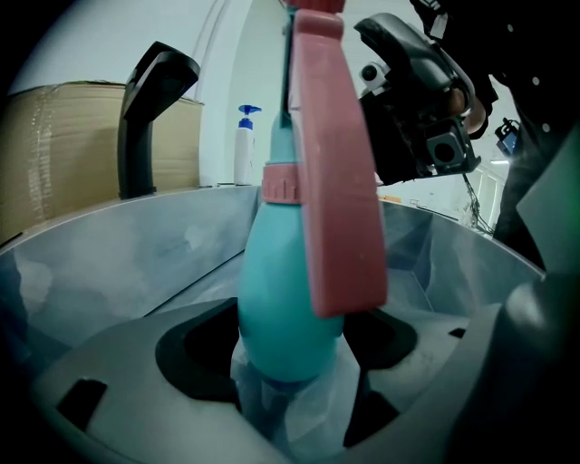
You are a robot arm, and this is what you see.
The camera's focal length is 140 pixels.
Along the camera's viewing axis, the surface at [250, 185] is 0.30 meters out.
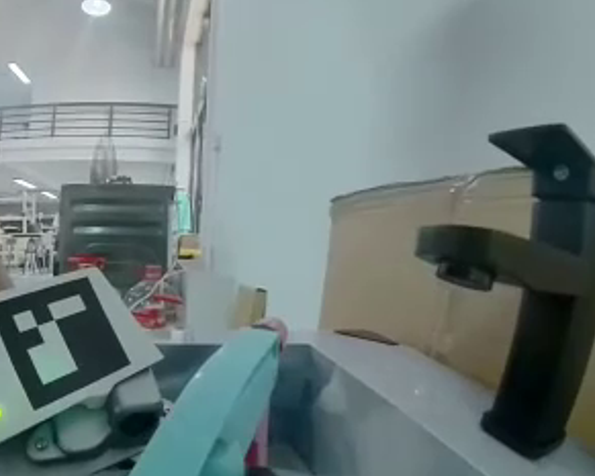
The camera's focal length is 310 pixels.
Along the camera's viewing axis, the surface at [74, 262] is 0.98 meters out.
